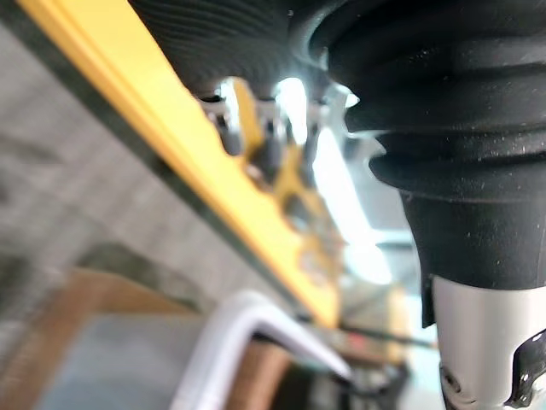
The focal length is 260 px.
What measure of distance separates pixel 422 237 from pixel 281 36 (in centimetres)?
7.5

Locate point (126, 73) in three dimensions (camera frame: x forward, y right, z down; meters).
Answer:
(0.432, -0.258, -0.230)

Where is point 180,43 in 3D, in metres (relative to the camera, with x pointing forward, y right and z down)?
(0.080, -0.031, -0.052)

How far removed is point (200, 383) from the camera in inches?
8.62

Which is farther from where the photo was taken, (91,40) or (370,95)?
(91,40)

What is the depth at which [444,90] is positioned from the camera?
5.4 cm

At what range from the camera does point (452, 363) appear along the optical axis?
0.102 meters

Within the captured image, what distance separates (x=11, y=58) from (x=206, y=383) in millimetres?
636

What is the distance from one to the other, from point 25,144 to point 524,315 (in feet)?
2.259

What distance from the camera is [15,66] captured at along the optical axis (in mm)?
456

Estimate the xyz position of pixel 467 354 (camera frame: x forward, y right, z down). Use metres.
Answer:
(0.094, 0.068, 0.052)

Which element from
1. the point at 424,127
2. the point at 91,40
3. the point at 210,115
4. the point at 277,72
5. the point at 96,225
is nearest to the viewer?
the point at 424,127

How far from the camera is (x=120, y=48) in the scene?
42.4 cm

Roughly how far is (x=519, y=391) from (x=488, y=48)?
0.368ft

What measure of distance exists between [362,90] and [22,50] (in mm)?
686

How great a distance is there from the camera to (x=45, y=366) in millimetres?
361

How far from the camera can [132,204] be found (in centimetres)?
65.0

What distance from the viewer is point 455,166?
6.1 cm

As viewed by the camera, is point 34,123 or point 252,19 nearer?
point 252,19

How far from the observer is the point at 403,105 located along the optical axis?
6.0 cm

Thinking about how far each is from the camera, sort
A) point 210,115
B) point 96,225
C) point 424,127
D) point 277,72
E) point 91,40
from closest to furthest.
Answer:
point 424,127 → point 277,72 → point 210,115 → point 91,40 → point 96,225

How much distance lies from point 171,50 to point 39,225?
59.2 cm

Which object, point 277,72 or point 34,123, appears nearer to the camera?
point 277,72
